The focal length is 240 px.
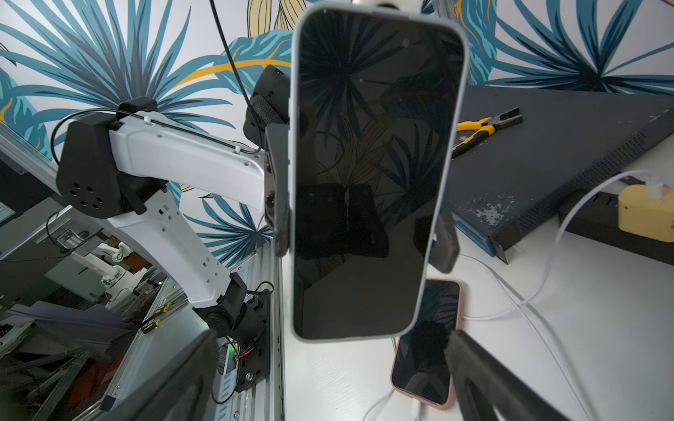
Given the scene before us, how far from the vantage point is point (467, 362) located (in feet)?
0.268

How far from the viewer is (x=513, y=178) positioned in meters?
0.368

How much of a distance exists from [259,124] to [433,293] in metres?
0.318

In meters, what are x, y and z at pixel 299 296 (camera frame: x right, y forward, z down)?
(-0.016, 0.121, 0.043)

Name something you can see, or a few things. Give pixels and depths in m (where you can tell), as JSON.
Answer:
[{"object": "phone", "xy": [375, 175], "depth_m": 0.108}, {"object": "yellow adapter", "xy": [646, 211]}]

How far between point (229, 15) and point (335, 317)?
644 millimetres

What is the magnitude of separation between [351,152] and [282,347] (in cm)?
45.7

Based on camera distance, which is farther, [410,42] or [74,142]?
[74,142]

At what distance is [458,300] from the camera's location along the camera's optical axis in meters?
0.324

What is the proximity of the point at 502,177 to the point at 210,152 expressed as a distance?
426mm

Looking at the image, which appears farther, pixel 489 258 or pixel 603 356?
pixel 489 258

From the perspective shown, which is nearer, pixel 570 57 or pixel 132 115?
pixel 132 115

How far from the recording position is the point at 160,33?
20.19 inches

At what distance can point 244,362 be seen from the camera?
1.527 ft

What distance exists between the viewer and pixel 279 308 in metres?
0.532

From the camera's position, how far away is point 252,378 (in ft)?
1.409

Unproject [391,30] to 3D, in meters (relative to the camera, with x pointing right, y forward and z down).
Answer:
(0.023, 0.091, -0.063)

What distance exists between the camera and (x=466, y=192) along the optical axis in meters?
0.405
